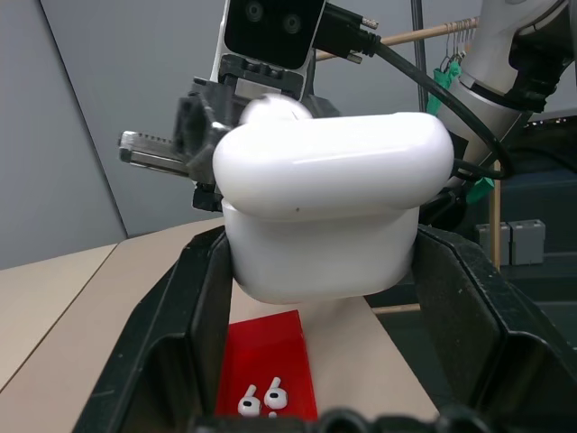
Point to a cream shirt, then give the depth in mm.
no cream shirt in this image
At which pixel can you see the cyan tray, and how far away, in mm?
no cyan tray visible
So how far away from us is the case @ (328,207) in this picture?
73mm
